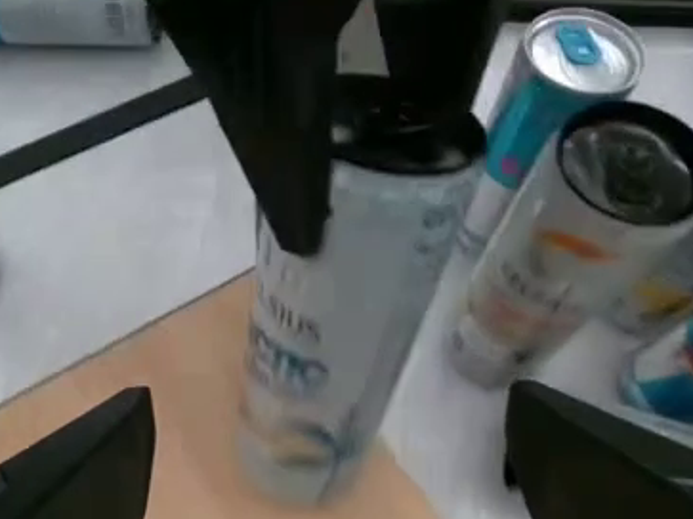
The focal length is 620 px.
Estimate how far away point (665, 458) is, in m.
0.075
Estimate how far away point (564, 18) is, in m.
0.272
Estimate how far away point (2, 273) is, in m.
0.367
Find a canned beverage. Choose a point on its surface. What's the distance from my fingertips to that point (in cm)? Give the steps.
Where the fingertips would meet: at (329, 419), depth: about 10.9 cm
Canned beverage: at (609, 201), depth: about 20.5 cm
Forward = object depth - fingertip depth = 20.5 - 10.9 = 9.6 cm
Right of the fingertips: about 10.3 cm
Down from the fingertips: about -5.6 cm
Straight-line distance = sqrt(forward^2 + right^2 + down^2) = sqrt(9.6^2 + 10.3^2 + (-5.6)^2) = 15.2 cm
